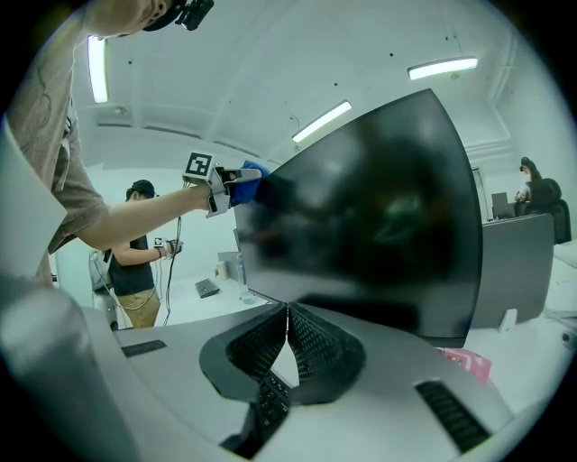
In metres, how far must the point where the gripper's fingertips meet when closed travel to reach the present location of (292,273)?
0.208

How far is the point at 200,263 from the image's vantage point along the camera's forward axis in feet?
6.185

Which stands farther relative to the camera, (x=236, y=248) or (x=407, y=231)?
(x=236, y=248)

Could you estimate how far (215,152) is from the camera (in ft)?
7.877

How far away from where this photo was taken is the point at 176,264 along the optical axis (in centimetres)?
163.5

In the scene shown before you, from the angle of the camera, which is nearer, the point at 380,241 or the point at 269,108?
the point at 380,241

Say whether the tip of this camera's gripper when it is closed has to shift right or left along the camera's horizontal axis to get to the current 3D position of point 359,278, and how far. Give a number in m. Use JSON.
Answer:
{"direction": "right", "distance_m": 0.119}

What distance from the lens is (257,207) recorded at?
0.380 metres

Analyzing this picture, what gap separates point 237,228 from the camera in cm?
50.1

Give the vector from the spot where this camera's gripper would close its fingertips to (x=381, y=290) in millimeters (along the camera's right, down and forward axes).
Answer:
(145, 31, 65)

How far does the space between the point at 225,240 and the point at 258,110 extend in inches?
97.22

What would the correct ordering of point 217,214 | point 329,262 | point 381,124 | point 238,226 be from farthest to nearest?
point 238,226
point 217,214
point 329,262
point 381,124

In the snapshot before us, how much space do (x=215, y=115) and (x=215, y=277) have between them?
260.5 centimetres

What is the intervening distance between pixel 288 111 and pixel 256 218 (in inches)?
112.47

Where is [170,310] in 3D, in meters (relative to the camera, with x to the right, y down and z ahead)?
(-0.688, 0.452, 0.581)

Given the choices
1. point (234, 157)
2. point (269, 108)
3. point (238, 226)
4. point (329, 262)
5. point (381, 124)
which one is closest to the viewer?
point (381, 124)

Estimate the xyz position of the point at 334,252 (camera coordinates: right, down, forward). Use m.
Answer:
(0.078, 0.032, 0.224)

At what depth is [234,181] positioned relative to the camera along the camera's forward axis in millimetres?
314

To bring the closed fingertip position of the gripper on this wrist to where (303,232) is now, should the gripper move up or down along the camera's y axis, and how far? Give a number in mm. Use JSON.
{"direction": "up", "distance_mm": 55}

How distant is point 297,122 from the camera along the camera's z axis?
7.777ft

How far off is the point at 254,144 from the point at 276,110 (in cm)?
104.4

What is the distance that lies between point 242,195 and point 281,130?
3.077 meters

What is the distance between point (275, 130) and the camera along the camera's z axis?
2.536 metres

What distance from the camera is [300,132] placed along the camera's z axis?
2075mm

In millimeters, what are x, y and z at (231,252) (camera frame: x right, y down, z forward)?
(-495, 162, 1116)

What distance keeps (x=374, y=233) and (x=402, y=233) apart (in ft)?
0.124

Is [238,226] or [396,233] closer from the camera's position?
[396,233]
